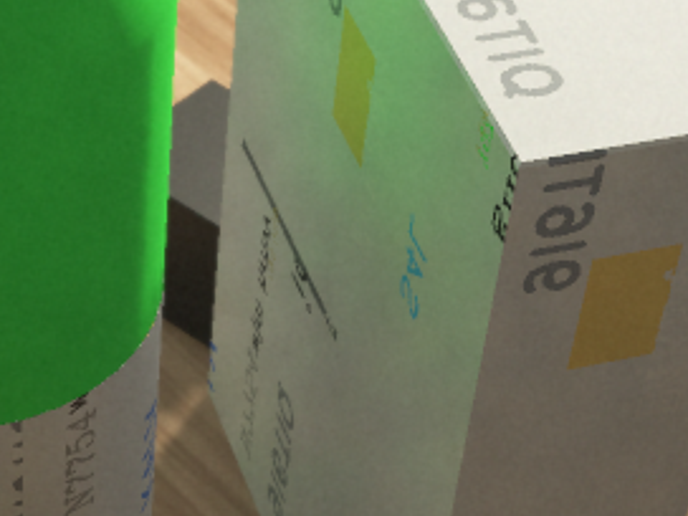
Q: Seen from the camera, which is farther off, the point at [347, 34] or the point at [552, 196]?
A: point at [347, 34]
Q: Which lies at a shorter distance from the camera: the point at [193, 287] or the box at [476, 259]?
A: box at [476, 259]
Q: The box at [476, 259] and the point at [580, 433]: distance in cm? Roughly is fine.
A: 5
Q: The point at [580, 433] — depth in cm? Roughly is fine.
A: 47
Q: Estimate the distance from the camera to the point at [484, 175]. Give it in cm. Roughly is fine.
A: 43
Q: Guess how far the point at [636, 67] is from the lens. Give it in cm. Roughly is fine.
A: 44
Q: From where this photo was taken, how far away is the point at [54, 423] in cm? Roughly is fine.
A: 44
